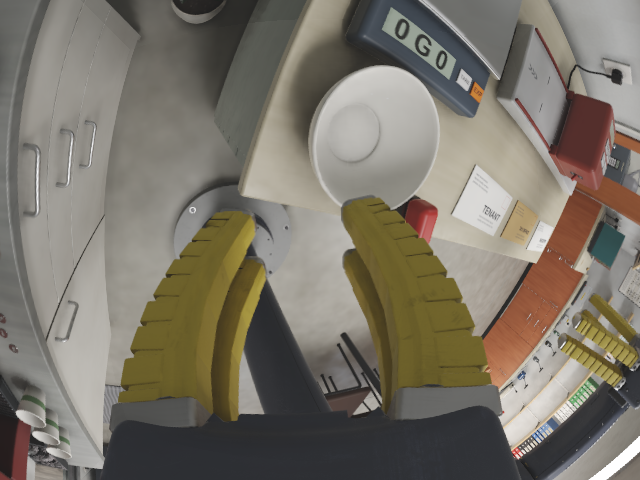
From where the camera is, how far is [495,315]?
3412mm

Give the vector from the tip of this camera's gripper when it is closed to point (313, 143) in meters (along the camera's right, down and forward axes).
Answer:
(0.004, -0.082, 0.077)

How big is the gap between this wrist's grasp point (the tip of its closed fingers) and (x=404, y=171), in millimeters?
212

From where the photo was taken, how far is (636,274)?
1.96 m

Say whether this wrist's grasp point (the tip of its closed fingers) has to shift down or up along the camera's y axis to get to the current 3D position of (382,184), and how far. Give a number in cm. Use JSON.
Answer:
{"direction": "up", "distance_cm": 6.6}

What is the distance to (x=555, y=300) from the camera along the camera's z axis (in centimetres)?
263.5

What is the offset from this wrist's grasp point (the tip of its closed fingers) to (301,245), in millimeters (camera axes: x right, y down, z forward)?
(-83, 25, 1261)

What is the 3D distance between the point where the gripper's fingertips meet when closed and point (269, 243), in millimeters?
1033

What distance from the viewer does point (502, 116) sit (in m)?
0.40

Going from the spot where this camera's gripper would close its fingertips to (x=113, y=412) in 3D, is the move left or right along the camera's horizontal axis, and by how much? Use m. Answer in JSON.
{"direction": "left", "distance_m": 0.041}

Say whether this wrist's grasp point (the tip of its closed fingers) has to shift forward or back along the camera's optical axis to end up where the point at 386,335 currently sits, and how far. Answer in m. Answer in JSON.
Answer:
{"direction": "back", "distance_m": 0.042}

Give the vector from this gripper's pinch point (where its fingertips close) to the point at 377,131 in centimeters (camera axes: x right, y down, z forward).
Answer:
(7.7, -13.0, 16.2)

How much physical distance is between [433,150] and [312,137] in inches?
5.72

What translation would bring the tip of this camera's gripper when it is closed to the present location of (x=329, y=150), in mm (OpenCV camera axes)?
(20, -99, 146)

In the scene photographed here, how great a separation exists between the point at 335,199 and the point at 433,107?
143 mm

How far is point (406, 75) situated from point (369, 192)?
13.4 centimetres

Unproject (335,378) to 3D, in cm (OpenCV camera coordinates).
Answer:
(13.5, 120.7, 224.8)

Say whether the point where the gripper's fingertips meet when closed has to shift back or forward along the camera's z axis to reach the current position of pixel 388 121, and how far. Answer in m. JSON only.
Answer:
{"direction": "forward", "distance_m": 0.152}

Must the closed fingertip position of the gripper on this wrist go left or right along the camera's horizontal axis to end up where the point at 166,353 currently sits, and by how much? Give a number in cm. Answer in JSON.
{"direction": "left", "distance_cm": 3.3}

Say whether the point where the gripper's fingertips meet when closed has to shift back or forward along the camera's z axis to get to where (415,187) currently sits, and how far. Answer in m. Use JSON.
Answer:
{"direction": "forward", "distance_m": 0.151}
